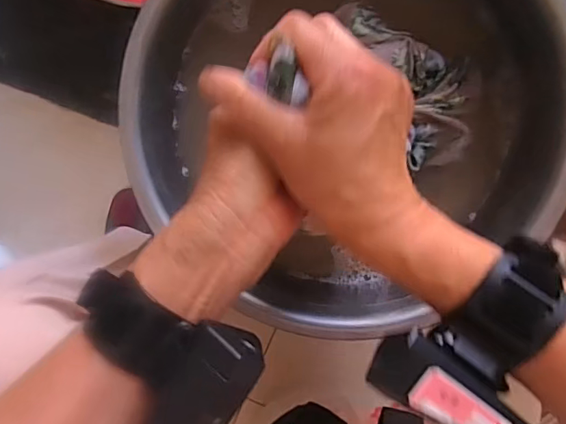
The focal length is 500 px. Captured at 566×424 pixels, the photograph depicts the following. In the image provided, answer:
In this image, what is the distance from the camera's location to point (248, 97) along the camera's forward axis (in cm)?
23.8

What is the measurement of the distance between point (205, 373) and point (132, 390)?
49 mm

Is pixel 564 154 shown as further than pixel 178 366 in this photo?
Yes

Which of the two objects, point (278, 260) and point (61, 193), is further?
point (61, 193)

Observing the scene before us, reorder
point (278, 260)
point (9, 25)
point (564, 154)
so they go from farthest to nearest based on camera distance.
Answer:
point (9, 25) > point (278, 260) > point (564, 154)

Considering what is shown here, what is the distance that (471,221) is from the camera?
0.474 metres

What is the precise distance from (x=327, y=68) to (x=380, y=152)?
4.6cm

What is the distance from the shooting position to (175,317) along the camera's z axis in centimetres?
24.5

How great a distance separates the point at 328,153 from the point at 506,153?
0.977ft

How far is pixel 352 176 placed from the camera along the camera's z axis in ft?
0.762

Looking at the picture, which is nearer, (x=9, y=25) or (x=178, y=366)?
(x=178, y=366)

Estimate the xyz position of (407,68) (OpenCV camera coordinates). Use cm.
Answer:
(11.0, -13.0, 45.0)

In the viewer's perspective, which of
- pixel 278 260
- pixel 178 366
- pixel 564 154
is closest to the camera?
pixel 178 366

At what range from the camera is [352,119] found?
22.7 centimetres

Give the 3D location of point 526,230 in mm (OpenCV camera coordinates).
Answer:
(192, 14, 409)

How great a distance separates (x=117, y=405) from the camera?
0.809 feet

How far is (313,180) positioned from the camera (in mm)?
236

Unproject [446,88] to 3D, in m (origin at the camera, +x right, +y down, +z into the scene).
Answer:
(0.145, -0.111, 0.453)

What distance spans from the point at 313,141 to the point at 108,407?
161mm

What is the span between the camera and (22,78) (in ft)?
2.198

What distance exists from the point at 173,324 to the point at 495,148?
1.182 ft

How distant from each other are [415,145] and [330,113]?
25.5cm

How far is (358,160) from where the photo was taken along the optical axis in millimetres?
232
